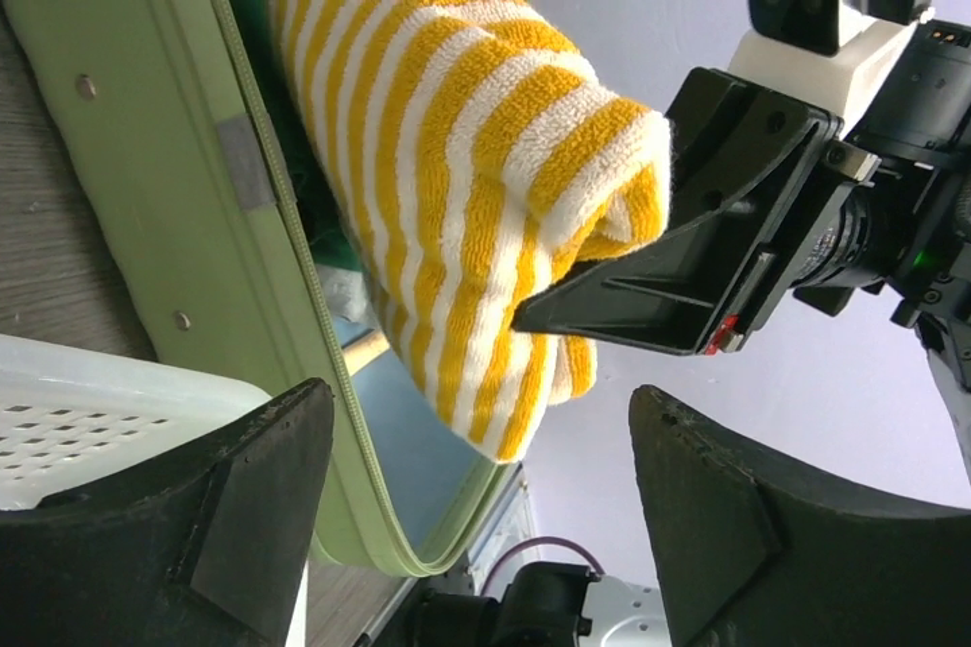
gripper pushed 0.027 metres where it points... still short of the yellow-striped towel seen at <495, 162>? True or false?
True.

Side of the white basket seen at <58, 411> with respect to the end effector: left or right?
Left, judging by the image.

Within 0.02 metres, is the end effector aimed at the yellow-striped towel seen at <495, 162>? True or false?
False.

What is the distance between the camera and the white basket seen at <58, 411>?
I'd say 0.158 metres.

